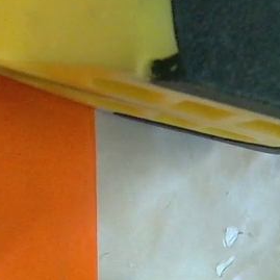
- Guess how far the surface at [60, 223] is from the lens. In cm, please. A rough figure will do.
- 8 cm
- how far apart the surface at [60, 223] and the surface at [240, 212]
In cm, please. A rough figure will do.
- 8 cm
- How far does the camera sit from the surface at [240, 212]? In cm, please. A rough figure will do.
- 14 cm
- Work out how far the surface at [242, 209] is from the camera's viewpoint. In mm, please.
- 140 mm
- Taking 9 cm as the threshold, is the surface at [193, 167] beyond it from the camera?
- Yes
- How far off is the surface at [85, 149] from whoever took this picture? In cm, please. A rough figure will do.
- 9 cm
